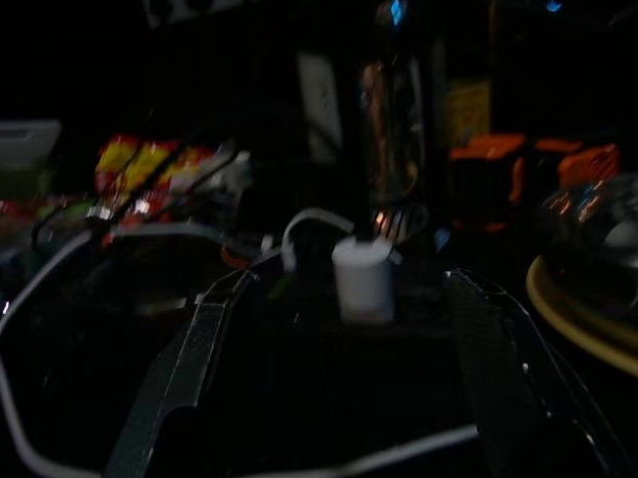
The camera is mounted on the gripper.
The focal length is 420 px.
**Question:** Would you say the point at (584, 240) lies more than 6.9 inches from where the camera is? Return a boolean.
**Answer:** True

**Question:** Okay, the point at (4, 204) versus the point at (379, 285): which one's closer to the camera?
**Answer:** point at (379, 285)

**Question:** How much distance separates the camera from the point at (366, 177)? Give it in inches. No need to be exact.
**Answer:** 17

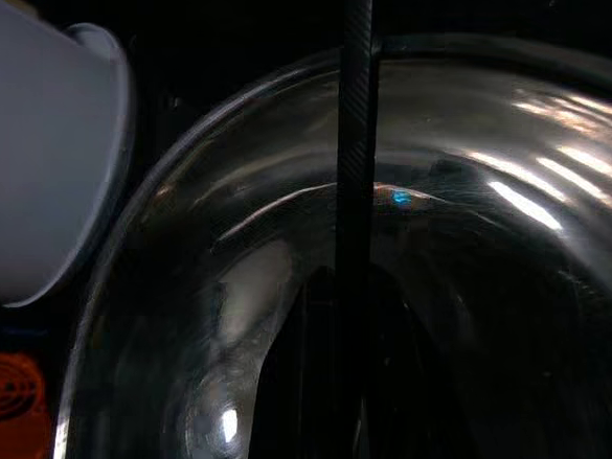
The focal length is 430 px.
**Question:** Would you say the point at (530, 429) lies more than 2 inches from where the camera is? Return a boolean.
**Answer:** True

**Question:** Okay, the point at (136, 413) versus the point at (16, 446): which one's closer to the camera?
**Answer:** point at (136, 413)

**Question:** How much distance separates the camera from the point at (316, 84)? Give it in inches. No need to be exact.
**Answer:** 5

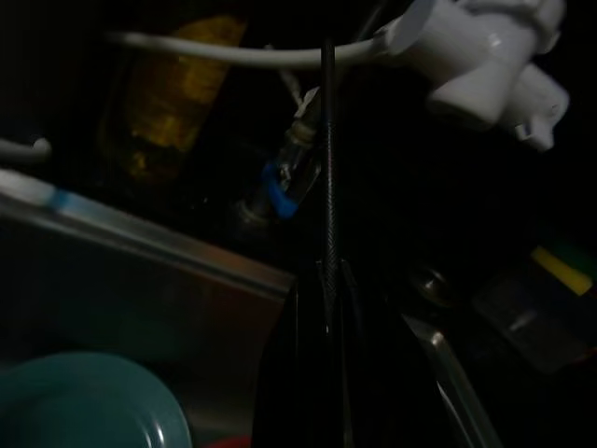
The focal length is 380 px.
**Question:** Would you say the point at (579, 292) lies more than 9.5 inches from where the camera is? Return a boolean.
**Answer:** True

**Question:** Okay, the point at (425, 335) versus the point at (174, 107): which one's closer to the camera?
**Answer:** point at (174, 107)

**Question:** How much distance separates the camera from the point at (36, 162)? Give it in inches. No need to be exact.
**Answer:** 11

